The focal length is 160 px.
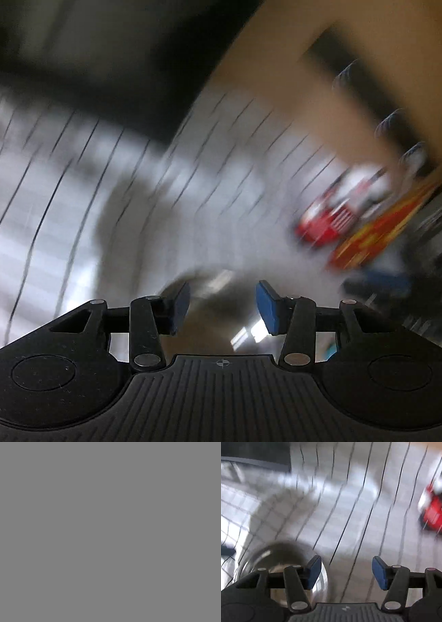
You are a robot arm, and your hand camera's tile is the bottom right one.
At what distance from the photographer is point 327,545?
1.207ft

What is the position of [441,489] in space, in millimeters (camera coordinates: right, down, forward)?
(232, -87, 269)

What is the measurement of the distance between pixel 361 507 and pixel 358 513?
22mm

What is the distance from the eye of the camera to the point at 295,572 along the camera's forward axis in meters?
0.091

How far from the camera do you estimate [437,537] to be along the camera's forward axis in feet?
1.221

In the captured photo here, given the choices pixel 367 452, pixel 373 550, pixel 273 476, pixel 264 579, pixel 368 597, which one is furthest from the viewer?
pixel 273 476

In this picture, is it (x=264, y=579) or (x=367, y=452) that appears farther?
(x=367, y=452)

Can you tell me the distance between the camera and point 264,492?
0.398 metres

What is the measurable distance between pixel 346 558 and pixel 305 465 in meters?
0.301

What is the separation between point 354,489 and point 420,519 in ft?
0.665

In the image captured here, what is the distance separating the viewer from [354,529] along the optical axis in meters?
0.392

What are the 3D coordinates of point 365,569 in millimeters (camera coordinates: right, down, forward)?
(73, 83, 335)

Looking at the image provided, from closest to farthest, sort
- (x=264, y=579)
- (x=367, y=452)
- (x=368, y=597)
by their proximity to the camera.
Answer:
(x=264, y=579) → (x=368, y=597) → (x=367, y=452)

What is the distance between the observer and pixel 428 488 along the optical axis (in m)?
0.293

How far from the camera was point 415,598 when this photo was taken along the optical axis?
27.0cm

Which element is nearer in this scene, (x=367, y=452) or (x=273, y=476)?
(x=367, y=452)

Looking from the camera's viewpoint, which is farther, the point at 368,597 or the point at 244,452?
the point at 244,452

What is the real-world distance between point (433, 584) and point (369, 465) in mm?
391

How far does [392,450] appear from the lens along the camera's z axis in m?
0.361

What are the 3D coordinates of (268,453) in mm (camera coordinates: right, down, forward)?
(-166, -198, 347)

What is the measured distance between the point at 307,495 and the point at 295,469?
0.344 feet

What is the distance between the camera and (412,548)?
14.11 inches

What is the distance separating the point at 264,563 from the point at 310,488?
24.4 centimetres
